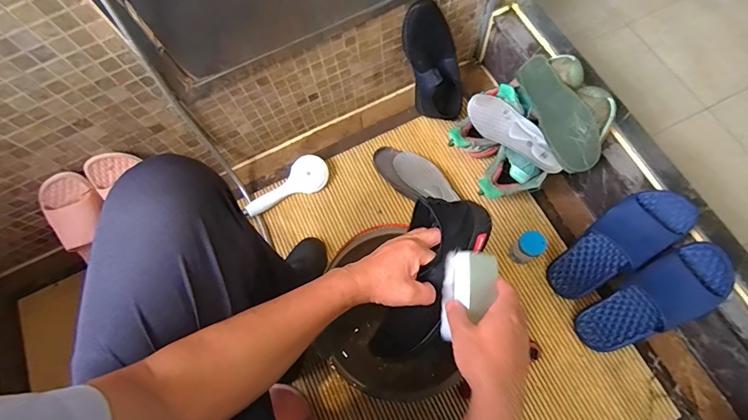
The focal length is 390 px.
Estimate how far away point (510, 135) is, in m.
0.772
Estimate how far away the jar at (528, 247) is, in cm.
79.2
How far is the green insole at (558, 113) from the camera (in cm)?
75.8
